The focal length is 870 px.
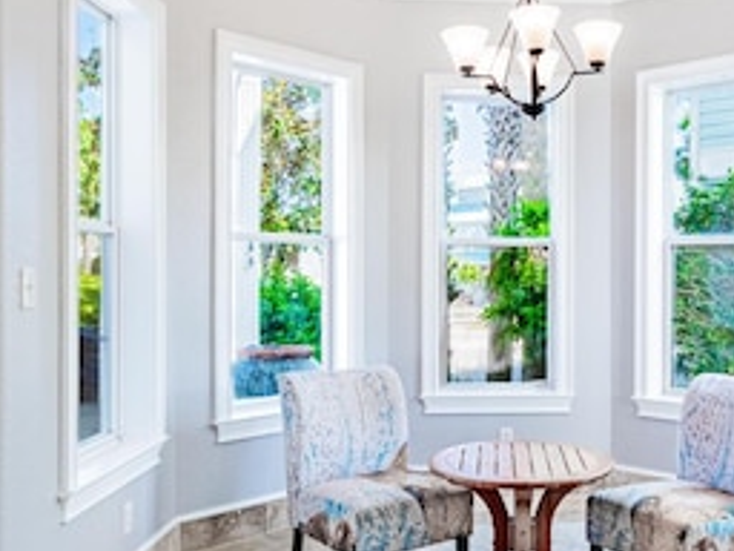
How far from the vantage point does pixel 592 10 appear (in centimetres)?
484

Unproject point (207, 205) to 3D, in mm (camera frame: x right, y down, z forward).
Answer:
(-693, -313, 4367)

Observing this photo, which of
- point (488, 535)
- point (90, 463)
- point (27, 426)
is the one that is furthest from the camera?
point (488, 535)

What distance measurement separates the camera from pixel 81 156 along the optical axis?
3656 millimetres

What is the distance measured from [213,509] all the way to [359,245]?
1.52m

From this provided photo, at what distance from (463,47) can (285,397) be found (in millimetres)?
1595

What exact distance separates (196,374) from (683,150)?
2.72 m

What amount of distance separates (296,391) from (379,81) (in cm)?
195

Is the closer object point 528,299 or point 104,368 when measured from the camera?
point 104,368

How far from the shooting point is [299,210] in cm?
479

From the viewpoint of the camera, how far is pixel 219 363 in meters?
4.38

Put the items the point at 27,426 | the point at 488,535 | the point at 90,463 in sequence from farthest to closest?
the point at 488,535
the point at 90,463
the point at 27,426

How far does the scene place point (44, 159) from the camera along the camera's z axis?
307cm

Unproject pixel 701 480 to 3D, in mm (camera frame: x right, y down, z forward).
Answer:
(1394, 860, 3424)

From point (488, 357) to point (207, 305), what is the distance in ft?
5.18

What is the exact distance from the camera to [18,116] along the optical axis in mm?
2891

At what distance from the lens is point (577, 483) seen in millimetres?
3059

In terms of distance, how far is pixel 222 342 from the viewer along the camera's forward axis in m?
4.41

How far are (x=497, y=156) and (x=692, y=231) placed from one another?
1197mm

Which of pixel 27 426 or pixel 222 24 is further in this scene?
pixel 222 24

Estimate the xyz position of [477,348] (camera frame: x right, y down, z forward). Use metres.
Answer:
(0.65, 0.42, 4.99)

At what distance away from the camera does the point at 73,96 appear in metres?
3.25

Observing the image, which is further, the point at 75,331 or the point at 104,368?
the point at 104,368
